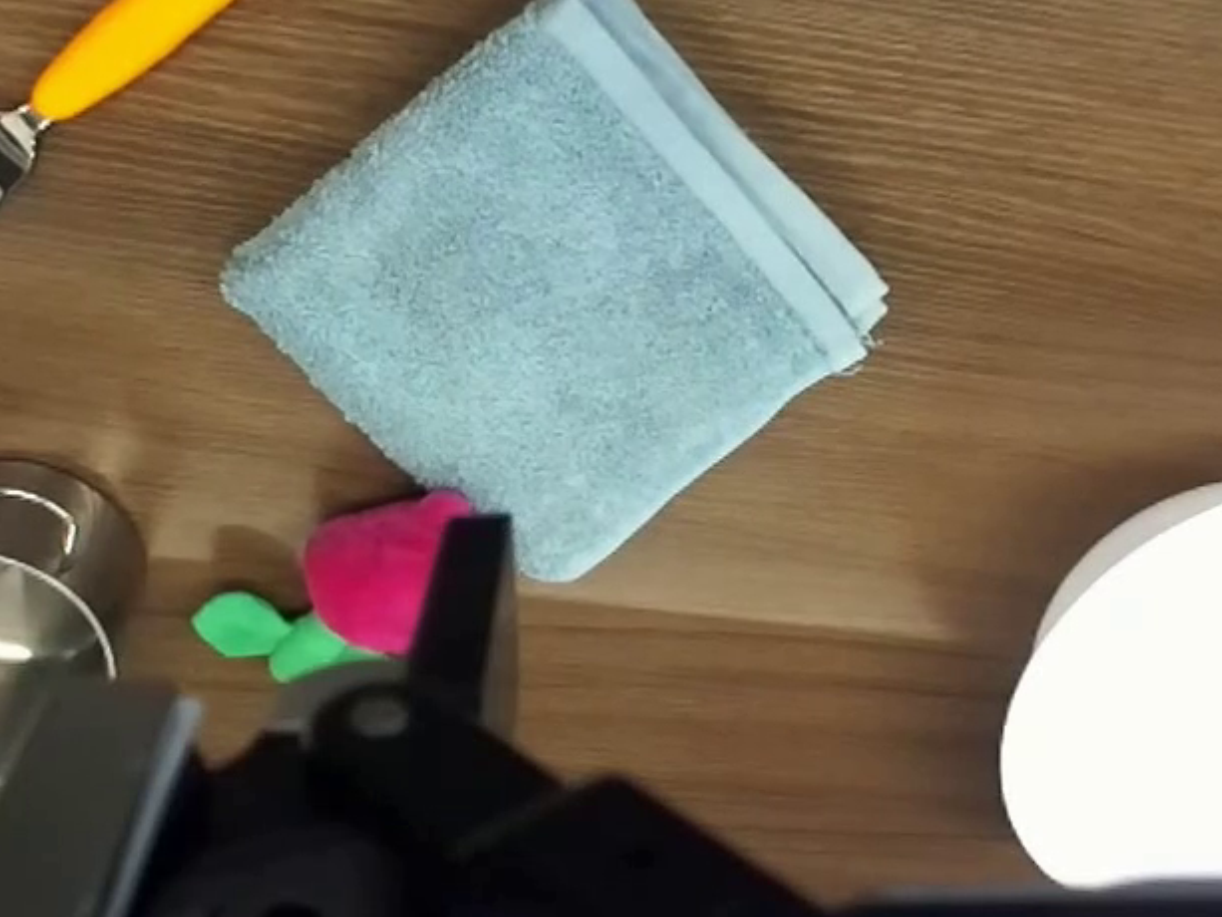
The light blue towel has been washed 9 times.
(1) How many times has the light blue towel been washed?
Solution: 9 times
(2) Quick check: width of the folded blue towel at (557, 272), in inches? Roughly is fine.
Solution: 7in
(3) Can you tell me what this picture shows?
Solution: A black gripper reaches over a wood-grain surface holding a folded light blue towel, a pink and green soft object, a shiny metal container, a white rounded object and a utensil with an orange handle.
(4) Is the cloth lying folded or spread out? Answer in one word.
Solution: Folded
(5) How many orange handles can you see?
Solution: There is one orange handle.
